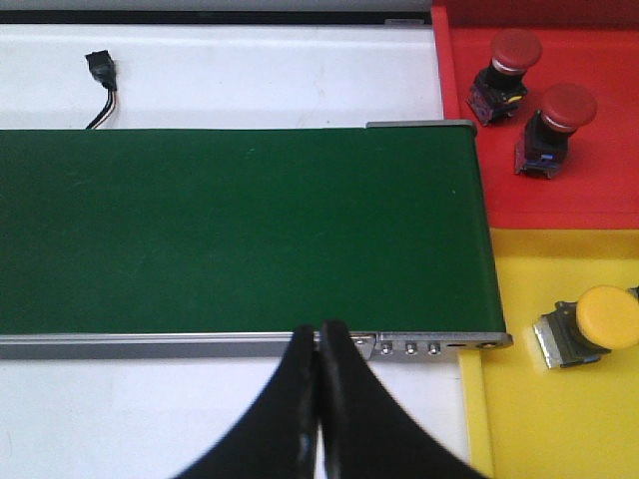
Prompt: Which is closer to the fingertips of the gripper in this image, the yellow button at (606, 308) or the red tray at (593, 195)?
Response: yellow button

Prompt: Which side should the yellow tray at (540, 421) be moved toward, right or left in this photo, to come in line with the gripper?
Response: left

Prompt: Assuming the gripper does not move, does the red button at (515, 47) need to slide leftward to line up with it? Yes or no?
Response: Yes

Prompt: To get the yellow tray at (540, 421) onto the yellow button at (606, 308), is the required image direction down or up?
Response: up

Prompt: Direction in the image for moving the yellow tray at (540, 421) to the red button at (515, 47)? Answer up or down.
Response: up

